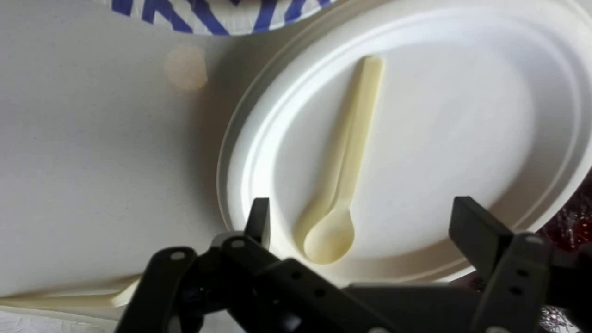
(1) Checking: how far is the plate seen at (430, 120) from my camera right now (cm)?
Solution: 19.8 cm
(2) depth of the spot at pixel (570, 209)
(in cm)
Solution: 24.5 cm
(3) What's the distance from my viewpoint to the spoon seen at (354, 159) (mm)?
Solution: 205 mm
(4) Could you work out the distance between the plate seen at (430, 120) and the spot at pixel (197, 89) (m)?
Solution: 0.131 m
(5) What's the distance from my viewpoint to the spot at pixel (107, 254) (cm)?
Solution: 23.0 cm
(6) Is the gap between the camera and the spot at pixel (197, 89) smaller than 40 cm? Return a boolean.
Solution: true
